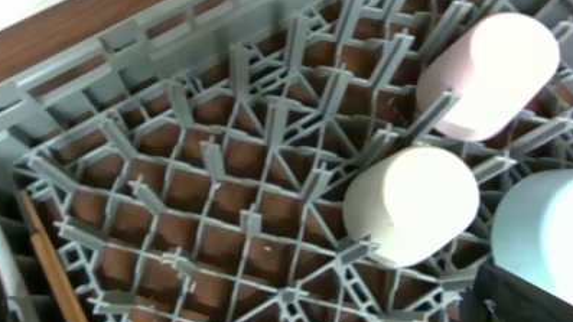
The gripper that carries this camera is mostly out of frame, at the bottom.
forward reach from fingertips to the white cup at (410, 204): 6 in
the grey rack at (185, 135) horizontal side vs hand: Left
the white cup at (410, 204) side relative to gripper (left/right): Right
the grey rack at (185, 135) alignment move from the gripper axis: Left by 2 in, down by 4 in
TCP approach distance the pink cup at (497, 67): 9 in
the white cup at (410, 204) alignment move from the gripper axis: Right by 4 in, down by 3 in
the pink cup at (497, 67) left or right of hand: Right
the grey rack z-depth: 16 in
